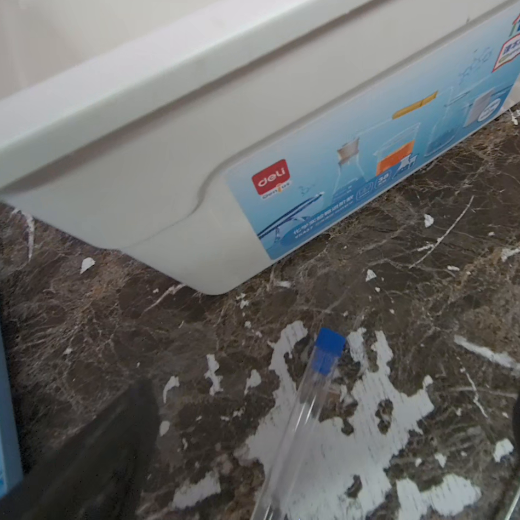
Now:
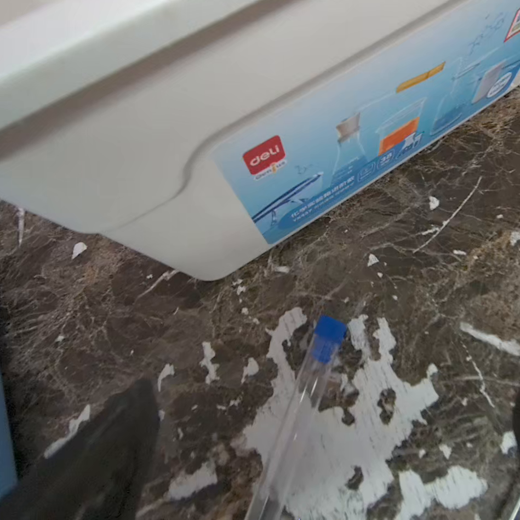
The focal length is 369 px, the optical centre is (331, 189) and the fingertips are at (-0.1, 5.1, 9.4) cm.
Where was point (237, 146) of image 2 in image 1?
[247, 169]
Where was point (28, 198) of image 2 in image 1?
[60, 217]
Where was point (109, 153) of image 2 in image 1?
[137, 177]
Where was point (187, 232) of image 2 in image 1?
[197, 247]
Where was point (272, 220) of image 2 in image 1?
[275, 237]
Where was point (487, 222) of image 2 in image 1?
[479, 239]
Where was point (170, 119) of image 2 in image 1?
[191, 147]
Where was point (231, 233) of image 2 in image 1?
[238, 249]
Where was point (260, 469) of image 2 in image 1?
[262, 478]
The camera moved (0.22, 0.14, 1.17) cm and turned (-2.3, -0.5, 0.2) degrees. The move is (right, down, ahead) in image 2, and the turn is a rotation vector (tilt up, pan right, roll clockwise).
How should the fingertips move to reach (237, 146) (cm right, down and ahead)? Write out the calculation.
Match in image 1: (247, 169)
Lens distortion: small
Without the rotation = (247, 169) rotated by (2.3, 0.5, -0.2) degrees = (250, 154)
Parallax in x = 250 − 237 = 13 px
Pixels from centre = 250 − 331 = -81 px
Depth = (focal length × move right − pixels from centre × move ahead) / parallax = (369 × 0.22 − (-81) × 1.17) / 13 = (81.18 − (-94.77)) / 13 = 175.95 / 13 = 13.5 cm
Right of the camera = (x − centre x) × depth / focal length = (237 − 331) × 13.5 / 369 = -3.4 cm
Down from the camera = (y − centre y) × depth / focal length = (146 − 189) × 13.5 / 369 = -1.6 cm
From the fingertips = (right, down, depth) − fingertips = (-3.4, -1.6, 13.5) − (-0.1, 5.1, 9.4) = (-3.3, -6.7, 4.1) cm
If I closed now, would that point be between the fingertips? no
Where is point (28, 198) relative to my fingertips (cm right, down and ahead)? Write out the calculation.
Match in image 1: (60, 217)
Lens distortion: small
Without the rotation = (60, 217) rotated by (2.3, 0.5, -0.2) degrees = (66, 203)
Parallax in x = 66 − 28 = 38 px
Pixels from centre = 66 − 331 = -265 px
Depth = (focal length × move right − pixels from centre × move ahead) / parallax = (369 × 0.22 − (-265) × 1.17) / 38 = (81.18 − (-310.05)) / 38 = 391.23 / 38 = 10.3 cm
Right of the camera = (x − centre x) × depth / focal length = (28 − 331) × 10.3 / 369 = -8.5 cm
Down from the camera = (y − centre y) × depth / focal length = (198 − 189) × 10.3 / 369 = 0.3 cm
From the fingertips = (right, down, depth) − fingertips = (-8.5, 0.3, 10.3) − (-0.1, 5.1, 9.4) = (-8.4, -4.8, 0.9) cm
If I closed now, would that point be between the fingertips? no
